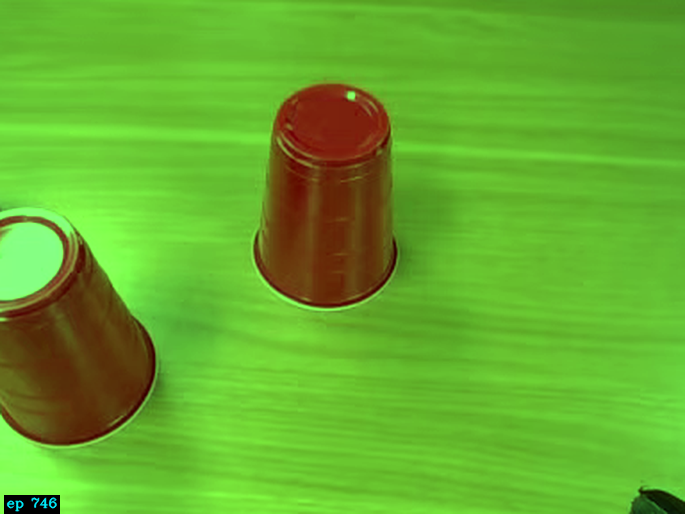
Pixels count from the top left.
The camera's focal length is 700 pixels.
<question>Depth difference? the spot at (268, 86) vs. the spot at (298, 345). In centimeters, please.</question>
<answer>It's 14.0 cm deeper.</answer>
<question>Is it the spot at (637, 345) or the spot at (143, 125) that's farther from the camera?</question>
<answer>The farther one is the spot at (143, 125).</answer>
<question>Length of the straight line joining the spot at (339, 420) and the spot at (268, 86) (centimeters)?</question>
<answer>I get 29.1 cm.</answer>
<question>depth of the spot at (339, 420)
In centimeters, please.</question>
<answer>39.3 cm, roughly.</answer>
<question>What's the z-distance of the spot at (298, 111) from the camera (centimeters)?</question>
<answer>The depth is 37.9 cm.</answer>
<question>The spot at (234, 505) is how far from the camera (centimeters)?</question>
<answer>I'd say 36.0 cm.</answer>
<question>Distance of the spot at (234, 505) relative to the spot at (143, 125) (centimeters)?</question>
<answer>~30.3 cm</answer>
